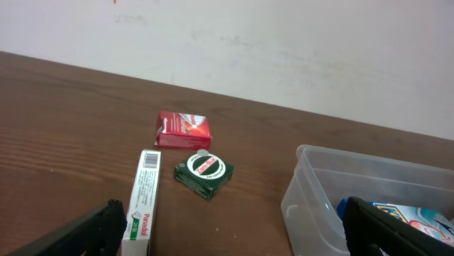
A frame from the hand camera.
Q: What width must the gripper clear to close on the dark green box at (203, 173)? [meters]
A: 0.063 meters
